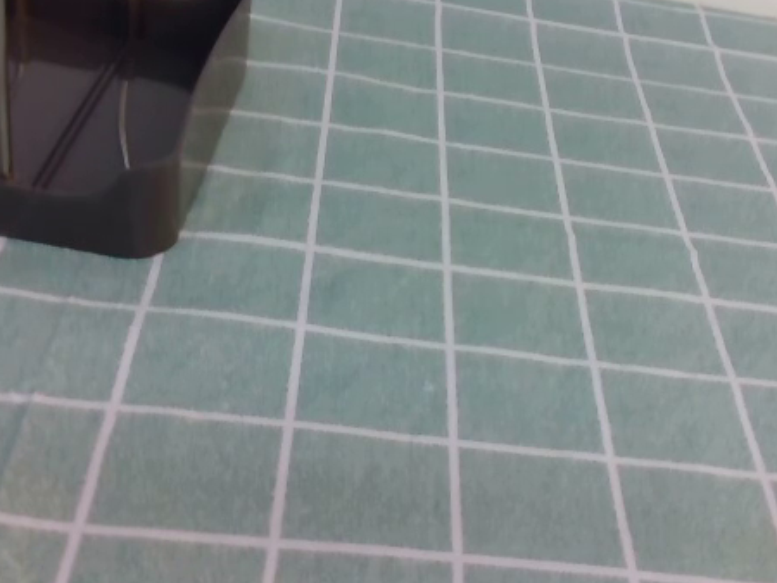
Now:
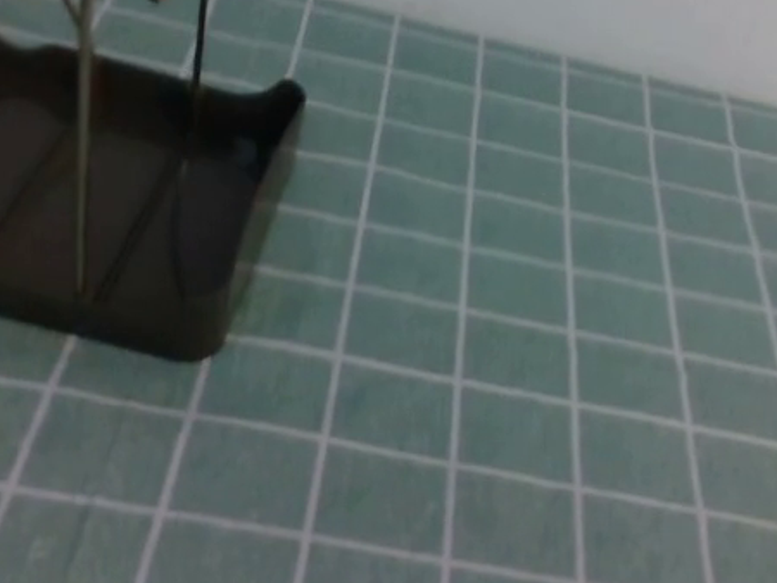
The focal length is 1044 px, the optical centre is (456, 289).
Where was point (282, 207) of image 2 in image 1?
[235, 112]
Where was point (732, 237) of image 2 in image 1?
[725, 126]
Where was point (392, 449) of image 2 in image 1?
[379, 334]
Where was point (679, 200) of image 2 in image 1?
[664, 96]
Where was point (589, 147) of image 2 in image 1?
[562, 52]
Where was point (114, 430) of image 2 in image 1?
[54, 326]
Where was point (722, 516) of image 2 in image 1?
[757, 385]
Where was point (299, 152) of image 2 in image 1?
[250, 62]
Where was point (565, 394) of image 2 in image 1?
[568, 275]
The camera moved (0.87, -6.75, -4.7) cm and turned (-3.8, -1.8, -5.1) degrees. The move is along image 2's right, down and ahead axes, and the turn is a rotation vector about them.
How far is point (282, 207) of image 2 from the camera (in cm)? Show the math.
Match in image 1: (235, 112)
Lens distortion: small
Without the rotation = (235, 112) rotated by (3.8, 1.8, 5.1) degrees = (286, 23)
Shift in y = 23 - 207 = -184 px
Pixels from centre = 23 - 289 = -266 px
Depth = (focal length * move down - pixels from centre * move ahead) / shift = (1044 * (-6.75) - (-266) * (-4.7)) / (-184) = (-7047 - 1250.2) / (-184) = -8297.2 / (-184) = 45.1 cm
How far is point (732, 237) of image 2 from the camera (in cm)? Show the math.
Match in image 1: (725, 126)
Lens distortion: small
Without the rotation = (725, 126) rotated by (3.8, 1.8, 5.1) degrees = (781, 79)
Shift in y = 79 - 237 = -158 px
Pixels from centre = 79 - 289 = -210 px
Depth = (focal length * move down - pixels from centre * move ahead) / shift = (1044 * (-6.75) - (-210) * (-4.7)) / (-158) = (-7047 - 987) / (-158) = -8034 / (-158) = 50.8 cm
